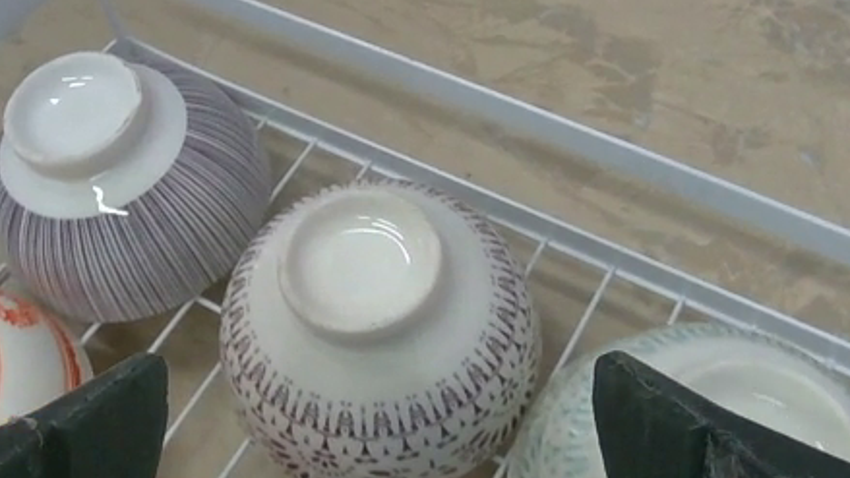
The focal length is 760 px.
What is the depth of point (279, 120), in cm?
32.2
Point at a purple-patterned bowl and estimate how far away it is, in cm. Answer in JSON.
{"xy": [382, 322], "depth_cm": 21.2}
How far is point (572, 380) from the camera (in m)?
0.232
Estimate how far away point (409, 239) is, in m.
0.223
